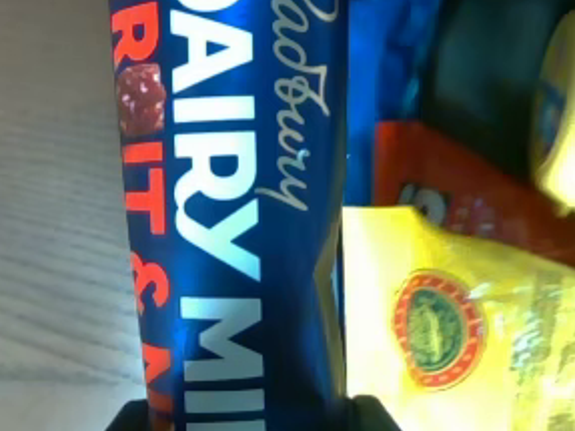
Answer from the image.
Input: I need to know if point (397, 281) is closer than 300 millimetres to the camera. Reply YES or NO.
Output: YES
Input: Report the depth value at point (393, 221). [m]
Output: 0.170 metres
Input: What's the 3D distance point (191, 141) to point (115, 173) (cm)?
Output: 17.5 centimetres
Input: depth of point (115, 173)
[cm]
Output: 24.1 centimetres
